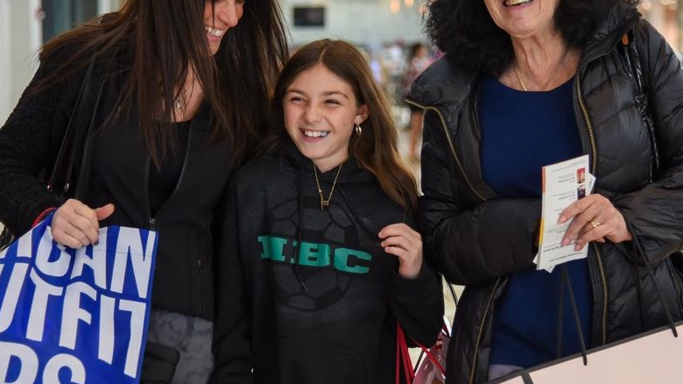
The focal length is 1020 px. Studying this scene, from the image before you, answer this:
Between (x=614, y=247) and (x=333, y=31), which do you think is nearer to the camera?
(x=614, y=247)

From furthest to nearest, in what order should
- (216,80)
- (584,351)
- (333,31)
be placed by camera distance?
(333,31) > (216,80) > (584,351)

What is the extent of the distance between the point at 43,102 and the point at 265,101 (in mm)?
519

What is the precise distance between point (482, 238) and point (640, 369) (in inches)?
14.5

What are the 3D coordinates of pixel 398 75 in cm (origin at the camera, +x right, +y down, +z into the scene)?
(157, -318, 2800)

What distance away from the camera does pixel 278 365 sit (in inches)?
85.3

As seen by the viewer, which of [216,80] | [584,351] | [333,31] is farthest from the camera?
[333,31]

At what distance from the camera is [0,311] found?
182cm

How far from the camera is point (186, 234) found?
202cm

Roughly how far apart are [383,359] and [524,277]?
15.6 inches

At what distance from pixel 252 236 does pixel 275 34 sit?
1.52 feet

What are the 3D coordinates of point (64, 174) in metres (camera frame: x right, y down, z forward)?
(-0.55, -0.04, 2.02)

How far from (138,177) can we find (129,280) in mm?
209

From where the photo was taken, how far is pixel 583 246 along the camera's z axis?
186 centimetres

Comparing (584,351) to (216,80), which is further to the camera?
(216,80)

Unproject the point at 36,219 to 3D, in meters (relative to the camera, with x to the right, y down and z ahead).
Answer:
(-0.56, 0.05, 1.88)

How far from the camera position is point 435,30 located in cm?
219

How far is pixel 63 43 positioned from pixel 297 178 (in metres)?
0.56

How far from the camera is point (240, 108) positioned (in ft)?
7.20

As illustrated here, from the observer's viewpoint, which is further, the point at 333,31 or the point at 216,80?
the point at 333,31

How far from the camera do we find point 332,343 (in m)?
2.15

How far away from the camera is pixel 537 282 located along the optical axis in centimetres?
199

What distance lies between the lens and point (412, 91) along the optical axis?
209 centimetres
